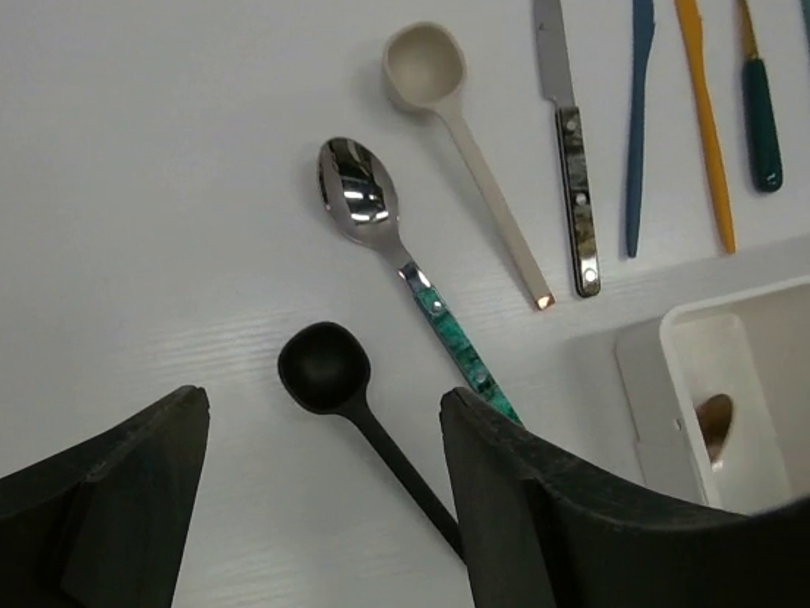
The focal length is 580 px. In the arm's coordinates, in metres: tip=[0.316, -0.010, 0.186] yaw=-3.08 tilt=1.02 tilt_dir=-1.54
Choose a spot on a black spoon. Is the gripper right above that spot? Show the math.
Black spoon: pixel (322, 362)
Where the gripper would land: (320, 396)
Offset right in the picture ≈ 0.001 m
Offset up in the picture ≈ 0.018 m
Picture right, in the arm's axes = (cos(yaw), sin(yaw)) = (cos(-3.08), sin(-3.08)) = (-0.998, -0.062)
Picture up, in the arm's axes = (-sin(yaw), cos(yaw)) = (0.062, -0.998)
Move = offset right × picture right + offset up × picture up = 0.001 × (-0.998, -0.062) + 0.018 × (0.062, -0.998) = (0.000, -0.018) m
Goal = tip + move = (0.316, -0.010) + (0.000, -0.018) = (0.316, -0.028) m
Length of the move = √(0.000² + (-0.018)²) = 0.018 m
Lined up (within 0.02 m)? 0.018 < 0.02, so yes
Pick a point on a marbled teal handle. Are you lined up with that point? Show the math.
Marbled teal handle: pixel (450, 333)
Where the gripper would land: (320, 396)
Offset right in the picture ≈ 0.073 m
Offset up in the picture ≈ 0.035 m
Picture right, in the arm's axes = (cos(yaw), sin(yaw)) = (cos(-3.08), sin(-3.08)) = (-0.998, -0.062)
Picture up, in the arm's axes = (-sin(yaw), cos(yaw)) = (0.062, -0.998)
Move = offset right × picture right + offset up × picture up = 0.073 × (-0.998, -0.062) + 0.035 × (0.062, -0.998) = (-0.071, -0.039) m
Goal = tip + move = (0.316, -0.010) + (-0.071, -0.039) = (0.245, -0.049) m
Length of the move = √((-0.071)² + (-0.039)²) = 0.081 m
Lined up (within 0.02 m)? 0.081 ≥ 0.02, so no
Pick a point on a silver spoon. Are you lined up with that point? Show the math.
Silver spoon: pixel (359, 194)
Where the gripper would land: (320, 396)
Offset right in the picture ≈ 0.021 m
Offset up in the picture ≈ 0.110 m
Picture right, in the arm's axes = (cos(yaw), sin(yaw)) = (cos(-3.08), sin(-3.08)) = (-0.998, -0.062)
Picture up, in the arm's axes = (-sin(yaw), cos(yaw)) = (0.062, -0.998)
Move = offset right × picture right + offset up × picture up = 0.021 × (-0.998, -0.062) + 0.110 × (0.062, -0.998) = (-0.014, -0.111) m
Goal = tip + move = (0.316, -0.010) + (-0.014, -0.111) = (0.302, -0.121) m
Length of the move = √((-0.014)² + (-0.111)²) = 0.112 m
Lined up (within 0.02 m)? 0.112 ≥ 0.02, so no
